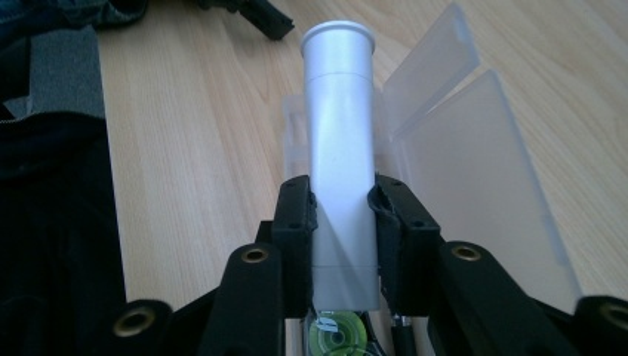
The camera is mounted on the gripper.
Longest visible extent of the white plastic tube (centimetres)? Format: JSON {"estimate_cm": 8.9}
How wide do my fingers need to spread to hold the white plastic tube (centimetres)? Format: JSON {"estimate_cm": 2.0}
